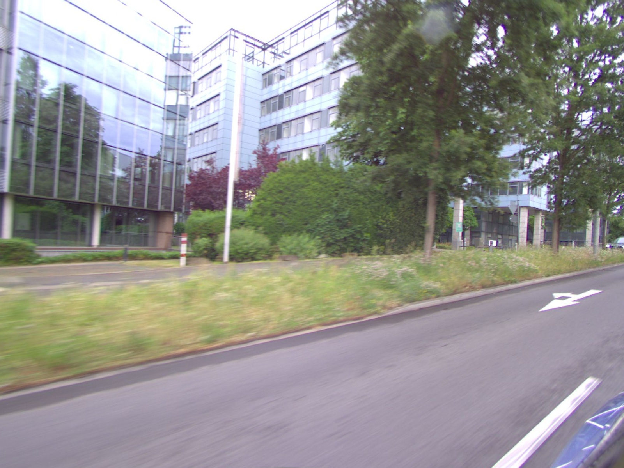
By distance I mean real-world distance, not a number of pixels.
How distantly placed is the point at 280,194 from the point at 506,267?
984 cm

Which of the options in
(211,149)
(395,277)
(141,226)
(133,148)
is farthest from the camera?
(211,149)

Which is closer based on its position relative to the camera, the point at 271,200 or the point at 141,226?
the point at 271,200

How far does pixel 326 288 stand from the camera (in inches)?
296

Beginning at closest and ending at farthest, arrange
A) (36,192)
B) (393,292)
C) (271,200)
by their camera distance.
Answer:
1. (393,292)
2. (271,200)
3. (36,192)

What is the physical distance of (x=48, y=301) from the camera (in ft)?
19.4

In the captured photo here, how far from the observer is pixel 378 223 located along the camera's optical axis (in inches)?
763

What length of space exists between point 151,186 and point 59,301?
22851 millimetres

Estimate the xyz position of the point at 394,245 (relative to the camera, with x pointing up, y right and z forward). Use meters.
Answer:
(-0.56, 4.30, 20.57)

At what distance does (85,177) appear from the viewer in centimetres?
2257

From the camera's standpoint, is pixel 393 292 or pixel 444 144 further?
pixel 444 144

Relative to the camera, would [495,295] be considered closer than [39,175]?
Yes

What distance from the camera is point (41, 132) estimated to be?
71.4 ft

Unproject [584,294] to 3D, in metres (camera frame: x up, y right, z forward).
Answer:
(-1.48, 6.93, 10.38)

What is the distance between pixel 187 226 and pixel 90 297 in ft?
50.6

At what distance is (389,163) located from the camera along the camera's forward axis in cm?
1222

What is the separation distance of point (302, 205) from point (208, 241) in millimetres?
4598

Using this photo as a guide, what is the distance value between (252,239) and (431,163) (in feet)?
23.5

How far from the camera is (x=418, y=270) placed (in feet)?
34.1

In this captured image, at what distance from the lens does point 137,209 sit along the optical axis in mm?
27722

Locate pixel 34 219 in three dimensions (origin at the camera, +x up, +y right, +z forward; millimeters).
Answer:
(806, -16118, 21514)

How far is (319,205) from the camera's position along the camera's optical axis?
17.9 m

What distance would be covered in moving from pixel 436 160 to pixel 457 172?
149 centimetres
